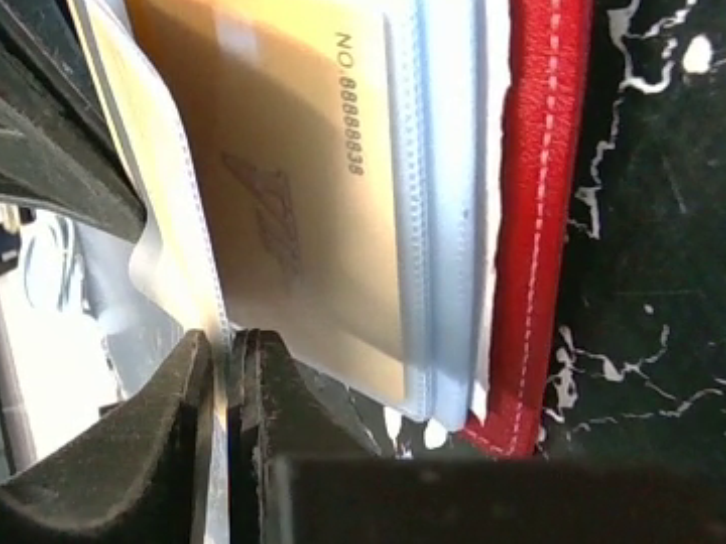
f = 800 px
The spot at x=428, y=371 sits 150 millimetres from the camera.
From the camera's viewpoint, the farther of the spot at x=531, y=7 and the spot at x=39, y=347 is the spot at x=39, y=347.
Ranking the spot at x=303, y=55 and the spot at x=174, y=281 by depth, the farther comes out as the spot at x=174, y=281.
The distance from the camera to the spot at x=47, y=450 is 2268 millimetres.
The distance between the lens and the spot at x=247, y=218 is 155 millimetres.
